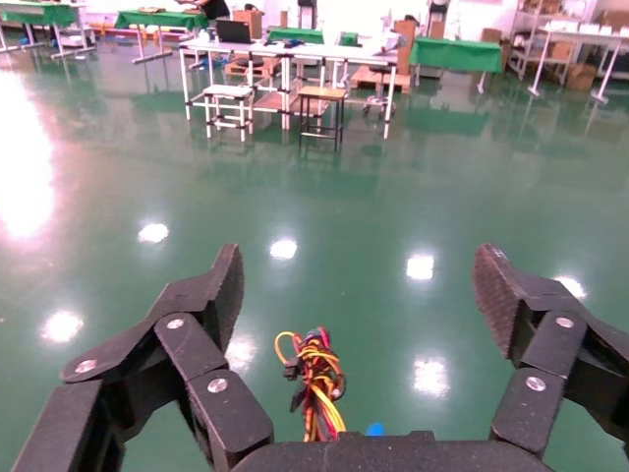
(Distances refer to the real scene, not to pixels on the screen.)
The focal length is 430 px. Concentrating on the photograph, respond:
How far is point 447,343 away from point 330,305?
541mm

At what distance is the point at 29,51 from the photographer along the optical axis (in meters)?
6.085

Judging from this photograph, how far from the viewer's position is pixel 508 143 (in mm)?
4221

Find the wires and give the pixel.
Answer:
(317, 379)

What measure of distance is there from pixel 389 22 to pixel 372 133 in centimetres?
376.5

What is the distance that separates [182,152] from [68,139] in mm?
926

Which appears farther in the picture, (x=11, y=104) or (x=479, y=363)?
(x=11, y=104)

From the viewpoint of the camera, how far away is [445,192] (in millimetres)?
3139

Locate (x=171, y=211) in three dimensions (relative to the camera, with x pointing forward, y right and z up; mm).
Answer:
(2603, -857, 144)

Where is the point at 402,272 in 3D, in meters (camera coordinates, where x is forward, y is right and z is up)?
(2.231, 0.462, -0.193)

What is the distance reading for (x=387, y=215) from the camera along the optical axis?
9.047 ft

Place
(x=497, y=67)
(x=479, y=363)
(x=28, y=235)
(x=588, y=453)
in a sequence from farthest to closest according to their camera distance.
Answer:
(x=497, y=67), (x=28, y=235), (x=479, y=363), (x=588, y=453)

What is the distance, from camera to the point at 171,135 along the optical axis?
3715 mm

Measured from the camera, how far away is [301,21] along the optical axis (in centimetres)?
692.5

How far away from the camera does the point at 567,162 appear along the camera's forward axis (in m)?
3.861

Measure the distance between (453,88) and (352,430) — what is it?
580.3 centimetres

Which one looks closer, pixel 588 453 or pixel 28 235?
pixel 588 453

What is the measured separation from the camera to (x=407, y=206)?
288.7 cm
